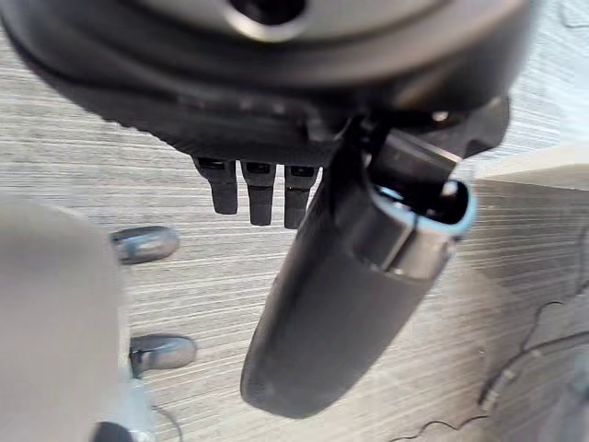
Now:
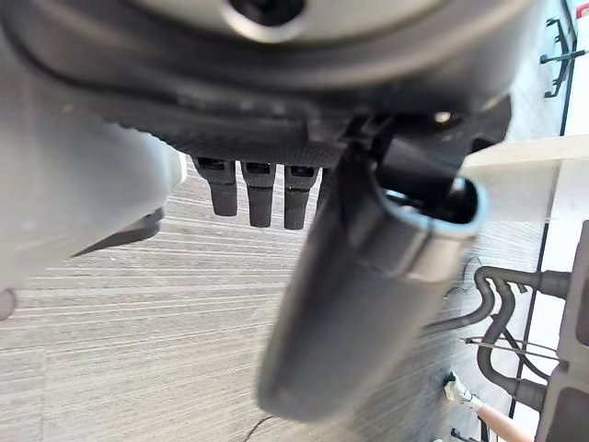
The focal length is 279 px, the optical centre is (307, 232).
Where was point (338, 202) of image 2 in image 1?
on the gripper
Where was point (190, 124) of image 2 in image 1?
on the gripper
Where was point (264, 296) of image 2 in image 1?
hidden
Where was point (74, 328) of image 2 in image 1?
[214, 388]
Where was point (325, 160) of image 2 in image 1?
on the gripper
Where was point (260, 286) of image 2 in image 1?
hidden
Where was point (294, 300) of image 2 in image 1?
on the gripper
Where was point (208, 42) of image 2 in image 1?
on the gripper
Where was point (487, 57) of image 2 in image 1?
on the gripper
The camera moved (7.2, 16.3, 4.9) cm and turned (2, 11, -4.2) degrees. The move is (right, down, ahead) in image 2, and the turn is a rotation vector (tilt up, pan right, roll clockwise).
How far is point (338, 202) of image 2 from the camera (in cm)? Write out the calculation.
Match in image 1: it moves with the camera, so can't triangulate
Depth by eye ≈ 5.6 cm
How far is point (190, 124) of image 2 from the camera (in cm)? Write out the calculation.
Match in image 1: it moves with the camera, so can't triangulate
Depth by eye ≈ 5.9 cm
